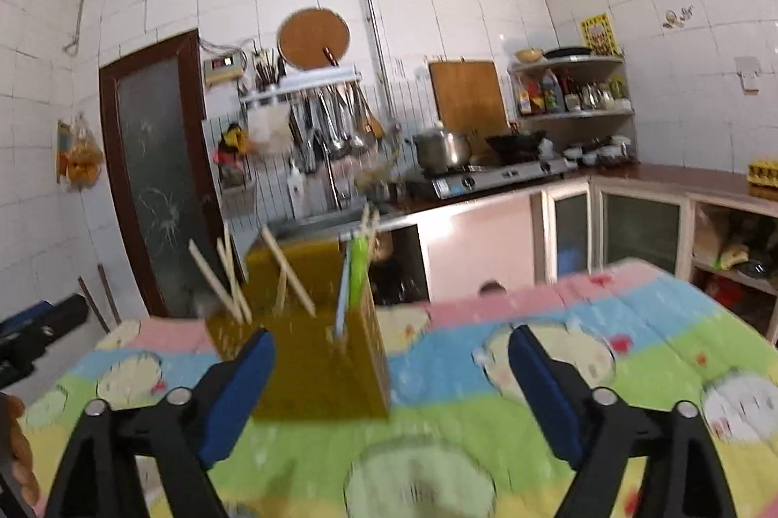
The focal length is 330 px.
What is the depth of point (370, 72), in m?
1.558
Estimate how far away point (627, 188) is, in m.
1.160
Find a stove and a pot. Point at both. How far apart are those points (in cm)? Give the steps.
Stove: at (476, 179), depth ≈ 127.8 cm
Pot: at (441, 150), depth ≈ 134.2 cm
Gap in the image plane ≈ 18.7 cm
Depth gap = 134.2 − 127.8 = 6.4 cm
Distance = √(gap in the image plane² + depth gap²) = √(18.7² + 6.4²) = 19.8 cm
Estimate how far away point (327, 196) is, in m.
1.602
